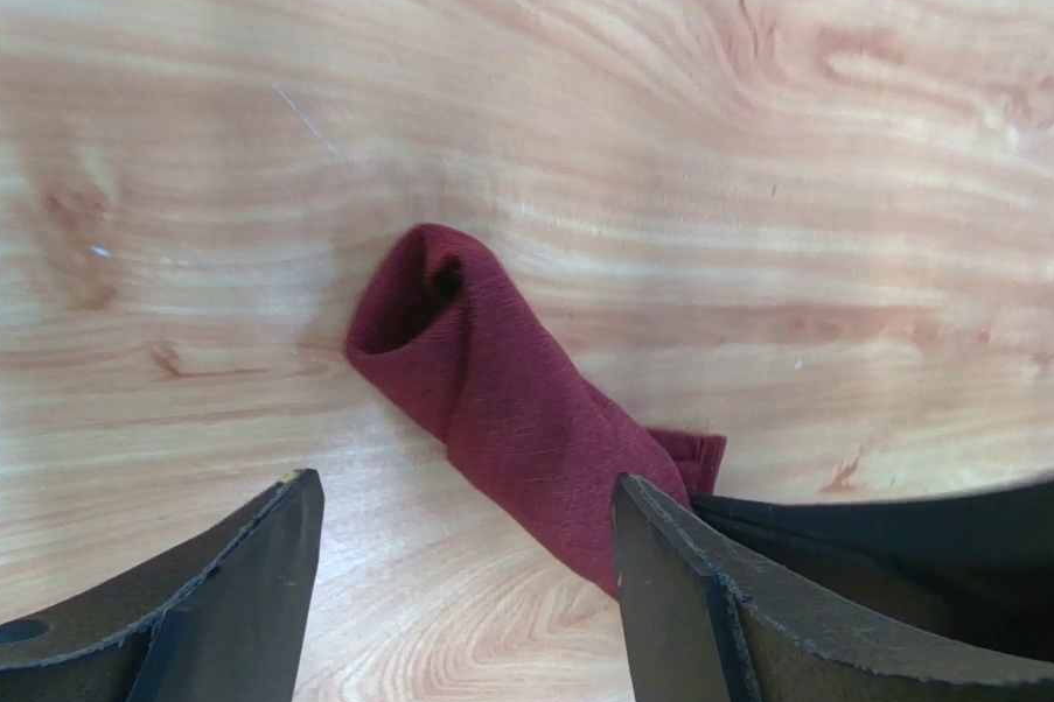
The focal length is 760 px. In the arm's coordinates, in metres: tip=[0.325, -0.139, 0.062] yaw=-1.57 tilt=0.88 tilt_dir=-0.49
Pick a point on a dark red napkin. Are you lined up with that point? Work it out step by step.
Dark red napkin: at (451, 346)
Spot straight below the gripper: (363, 446)
Gap right in the picture ≈ 0.013 m
Gap up in the picture ≈ 0.027 m
Picture right, in the arm's axes = (cos(yaw), sin(yaw)) = (cos(-1.57), sin(-1.57)) = (0.001, -1.000)
Picture up, in the arm's axes = (-sin(yaw), cos(yaw)) = (1.000, 0.001)
Move = gap right × picture right + gap up × picture up = 0.013 × (0.001, -1.000) + 0.027 × (1.000, 0.001) = (0.027, -0.013) m
Goal = tip + move = (0.325, -0.139) + (0.027, -0.013) = (0.352, -0.152) m
Distance to move = √(0.027² + (-0.013)²) = 0.030 m
Lined up (within 0.02 m)? 0.030 ≥ 0.02, so no
